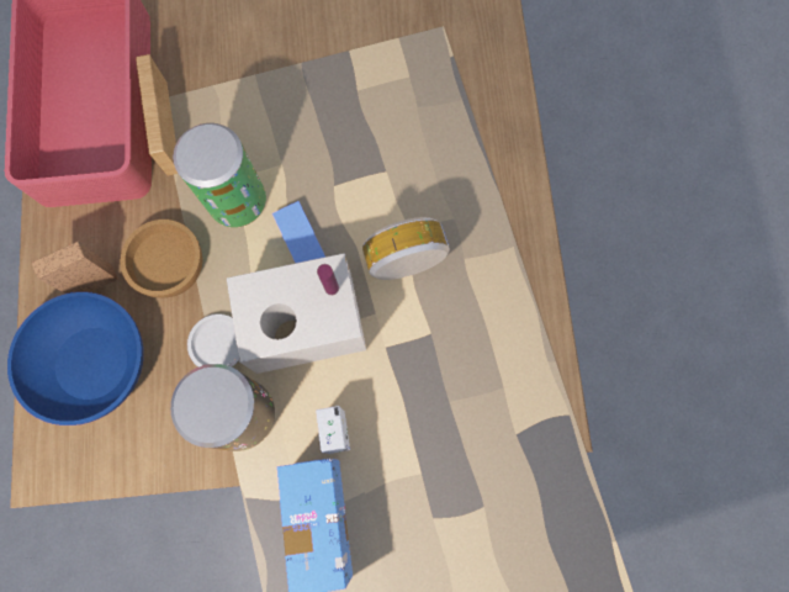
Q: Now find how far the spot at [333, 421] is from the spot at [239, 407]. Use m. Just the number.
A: 0.093
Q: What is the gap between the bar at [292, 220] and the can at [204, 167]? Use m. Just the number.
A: 0.014
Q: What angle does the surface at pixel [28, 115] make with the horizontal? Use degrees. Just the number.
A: 90
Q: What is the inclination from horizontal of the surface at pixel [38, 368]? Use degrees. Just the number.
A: 45
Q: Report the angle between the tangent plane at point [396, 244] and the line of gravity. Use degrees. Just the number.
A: 75
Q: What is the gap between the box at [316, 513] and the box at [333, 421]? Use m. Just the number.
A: 0.008
